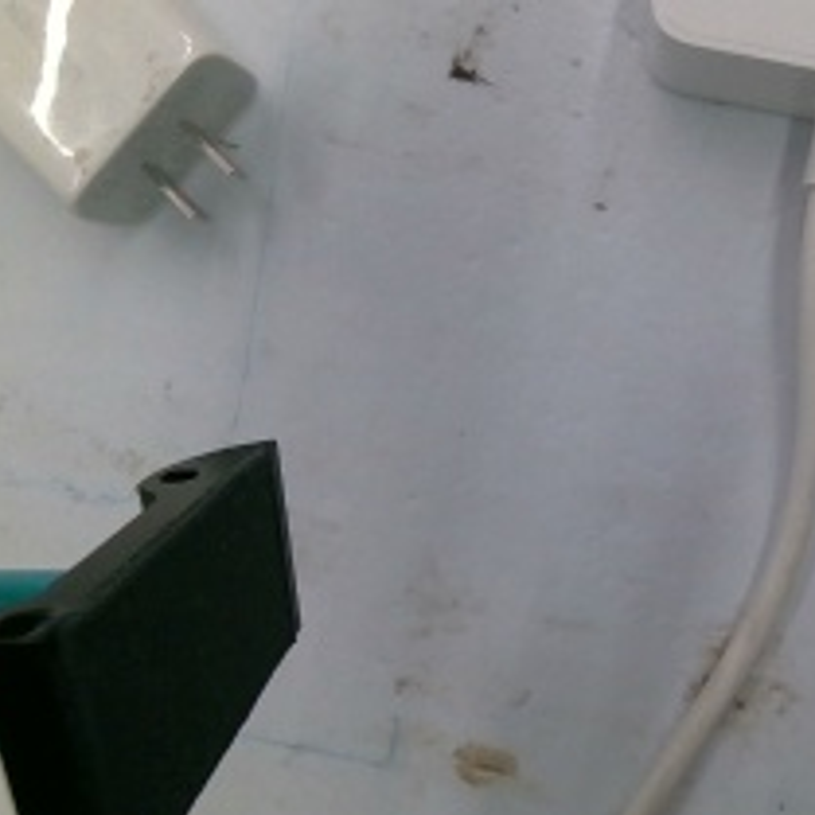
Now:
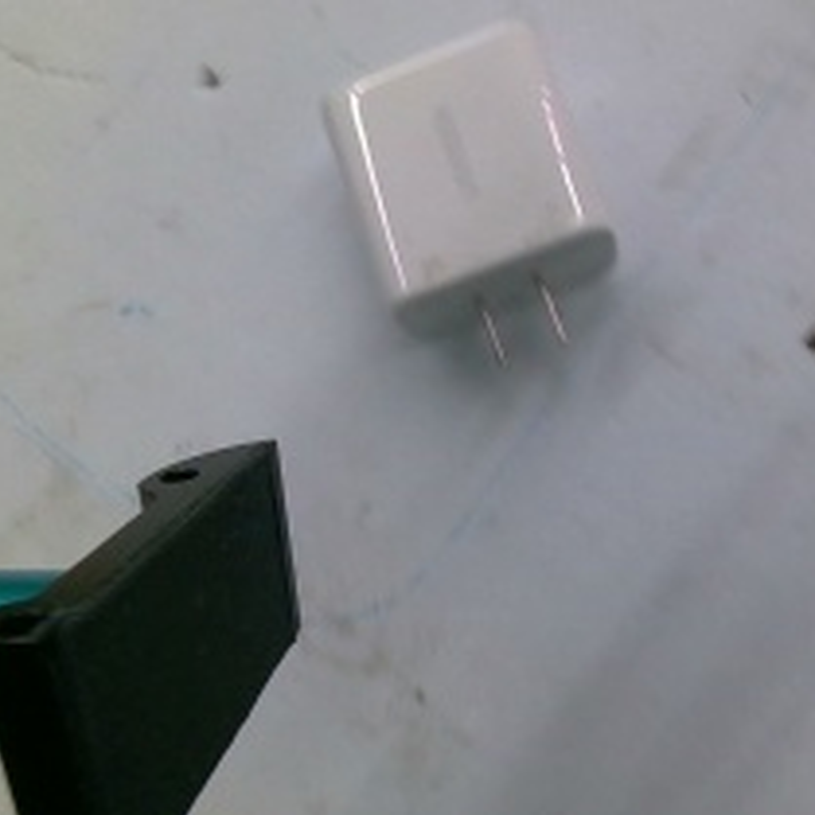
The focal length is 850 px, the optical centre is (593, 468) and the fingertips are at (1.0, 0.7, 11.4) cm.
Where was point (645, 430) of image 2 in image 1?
[353, 217]
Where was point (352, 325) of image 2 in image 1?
[73, 238]
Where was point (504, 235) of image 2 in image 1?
[126, 102]
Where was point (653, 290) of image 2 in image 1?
[304, 87]
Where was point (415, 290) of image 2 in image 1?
[79, 187]
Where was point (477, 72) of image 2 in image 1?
out of view
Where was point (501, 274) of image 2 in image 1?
[146, 138]
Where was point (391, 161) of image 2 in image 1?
out of view
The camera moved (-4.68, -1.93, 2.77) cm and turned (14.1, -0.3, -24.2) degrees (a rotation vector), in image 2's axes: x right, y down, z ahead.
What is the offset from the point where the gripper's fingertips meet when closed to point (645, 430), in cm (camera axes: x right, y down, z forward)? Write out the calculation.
In image 1: (353, 217)
Lens distortion: small
With the camera's turn undone = (353, 217) rotated by (-14.1, 0.3, 24.2) degrees = (445, 357)
Shift in x = 445 - 645 = -200 px
Pixels from centre = 445 - 593 = -148 px
Depth = (focal length * move right - pixels from centre * move ahead) / shift = (850 * (-4.68) - (-148) * 2.77) / (-200) = (-3978 - (-409.96)) / (-200) = -3568.04 / (-200) = 17.8 cm
Right of the camera = (x - centre x) * depth / focal length = (645 - 593) * 17.8 / 850 = 1.1 cm
Down from the camera = (y - centre y) * depth / focal length = (430 - 468) * 17.8 / 850 = -0.8 cm
Offset = (right, down, depth) - fingertips = (1.1, -0.8, 17.8) - (1.0, 0.7, 11.4) = (0.1, -1.5, 6.4) cm
Would the fingertips close on that exact spot? no
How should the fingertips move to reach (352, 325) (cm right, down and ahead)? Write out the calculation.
In image 1: (73, 238)
Lens distortion: small
With the camera's turn undone = (73, 238) rotated by (-14.1, 0.3, 24.2) degrees = (200, 270)
Shift in x = 200 - 352 = -152 px
Pixels from centre = 200 - 593 = -393 px
Depth = (focal length * move right - pixels from centre * move ahead) / shift = (850 * (-4.68) - (-393) * 2.77) / (-152) = (-3978 - (-1088.61)) / (-152) = -2889.39 / (-152) = 19.0 cm
Right of the camera = (x - centre x) * depth / focal length = (352 - 593) * 19.0 / 850 = -5.4 cm
Down from the camera = (y - centre y) * depth / focal length = (325 - 468) * 19.0 / 850 = -3.2 cm
Offset = (right, down, depth) - fingertips = (-5.4, -3.2, 19.0) - (1.0, 0.7, 11.4) = (-6.4, -3.9, 7.6) cm
Would the fingertips close on that exact spot? no
